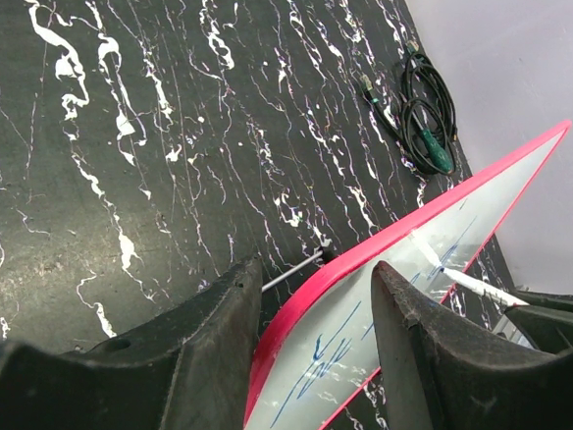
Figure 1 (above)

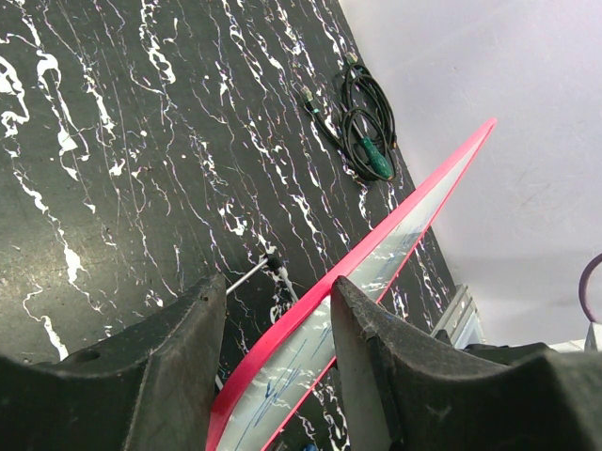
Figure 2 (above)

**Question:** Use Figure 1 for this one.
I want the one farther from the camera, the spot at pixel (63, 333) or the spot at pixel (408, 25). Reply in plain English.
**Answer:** Ranking the spot at pixel (63, 333) and the spot at pixel (408, 25) by depth, the farther comes out as the spot at pixel (408, 25).

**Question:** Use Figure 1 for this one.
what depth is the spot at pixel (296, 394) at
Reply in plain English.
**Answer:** Judging by eye, the spot at pixel (296, 394) is 0.199 m from the camera.

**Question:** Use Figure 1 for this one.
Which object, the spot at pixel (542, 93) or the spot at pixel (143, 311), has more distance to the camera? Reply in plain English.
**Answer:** Ranking the spot at pixel (542, 93) and the spot at pixel (143, 311) by depth, the farther comes out as the spot at pixel (542, 93).

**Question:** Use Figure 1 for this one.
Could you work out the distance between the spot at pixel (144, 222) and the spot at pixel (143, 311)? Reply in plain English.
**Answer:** The direct distance between the spot at pixel (144, 222) and the spot at pixel (143, 311) works out to 0.074 m.

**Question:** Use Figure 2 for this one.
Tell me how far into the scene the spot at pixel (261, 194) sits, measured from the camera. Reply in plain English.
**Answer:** The spot at pixel (261, 194) appears at a camera distance of 0.521 m.

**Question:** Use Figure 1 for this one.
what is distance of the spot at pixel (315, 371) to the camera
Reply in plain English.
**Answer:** The spot at pixel (315, 371) lies at roughly 0.195 m from the camera.

